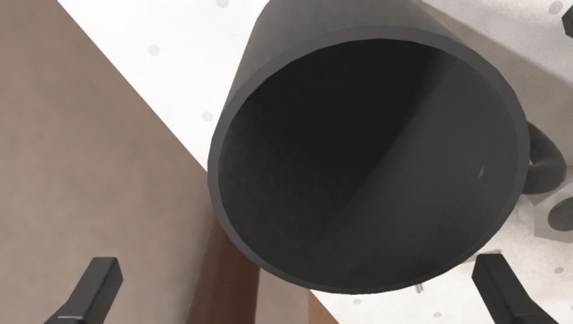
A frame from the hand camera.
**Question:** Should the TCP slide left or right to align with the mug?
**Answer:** right

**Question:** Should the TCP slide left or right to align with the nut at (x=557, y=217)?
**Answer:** right

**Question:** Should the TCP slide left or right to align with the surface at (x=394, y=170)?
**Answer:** right

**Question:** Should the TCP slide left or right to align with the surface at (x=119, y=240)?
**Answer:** left

